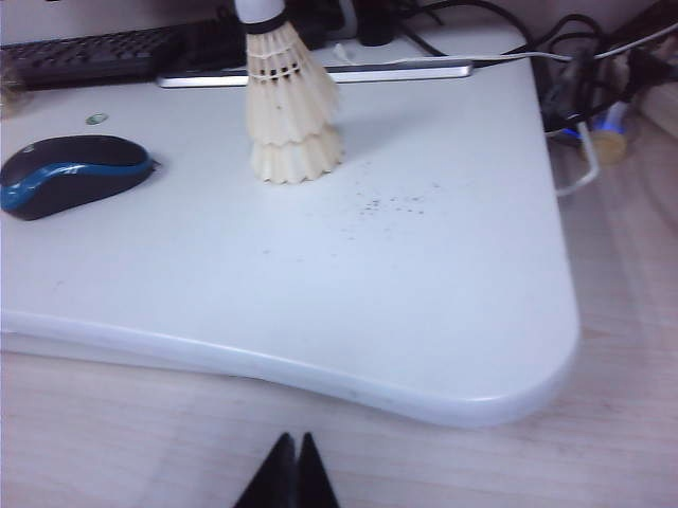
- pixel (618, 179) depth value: 14.5 inches
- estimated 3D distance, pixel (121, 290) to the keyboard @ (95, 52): 15.5 inches
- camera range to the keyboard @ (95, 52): 20.6 inches
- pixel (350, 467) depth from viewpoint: 8.7 inches
